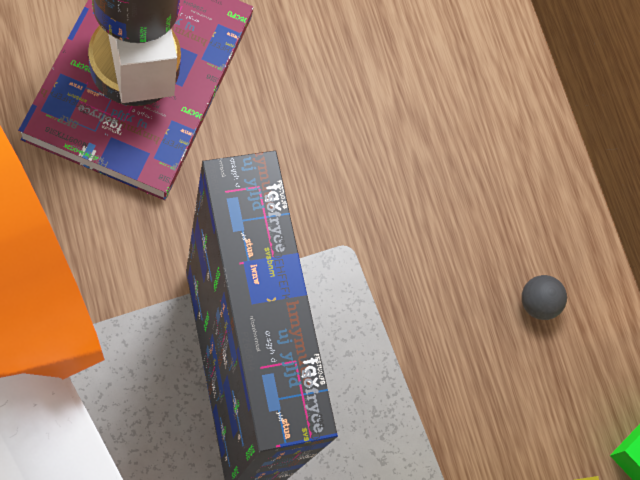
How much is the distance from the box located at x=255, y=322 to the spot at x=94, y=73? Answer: 15.3 inches
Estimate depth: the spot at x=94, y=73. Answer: 40.5 inches
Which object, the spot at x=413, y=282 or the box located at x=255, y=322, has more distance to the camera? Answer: The spot at x=413, y=282
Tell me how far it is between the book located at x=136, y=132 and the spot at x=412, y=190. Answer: 10.7 inches
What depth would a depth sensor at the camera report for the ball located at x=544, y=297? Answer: 40.9 inches
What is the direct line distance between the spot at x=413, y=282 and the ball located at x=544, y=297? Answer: 4.9 inches
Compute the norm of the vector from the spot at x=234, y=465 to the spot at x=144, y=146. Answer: 12.8 inches
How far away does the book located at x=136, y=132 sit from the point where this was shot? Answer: 41.2 inches
